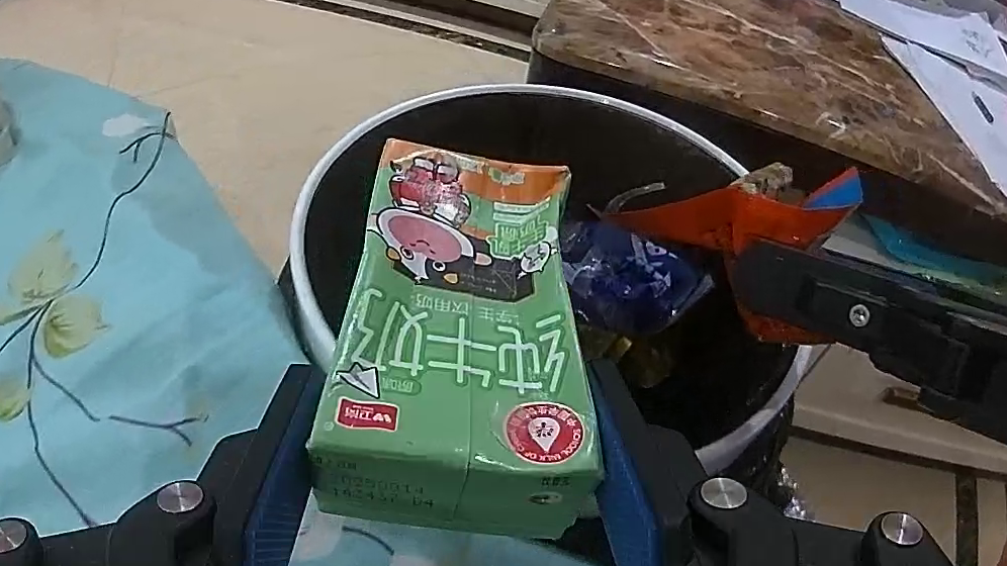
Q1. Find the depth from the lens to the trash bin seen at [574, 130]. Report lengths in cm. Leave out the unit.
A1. 31.5

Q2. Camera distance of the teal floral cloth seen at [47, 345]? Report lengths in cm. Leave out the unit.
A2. 21.3

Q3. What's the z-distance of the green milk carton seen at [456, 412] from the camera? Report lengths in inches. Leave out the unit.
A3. 3.9

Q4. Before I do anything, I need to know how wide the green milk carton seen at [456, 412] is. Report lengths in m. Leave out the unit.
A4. 0.043

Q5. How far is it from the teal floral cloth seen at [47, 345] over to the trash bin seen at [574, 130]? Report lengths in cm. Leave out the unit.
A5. 26.1

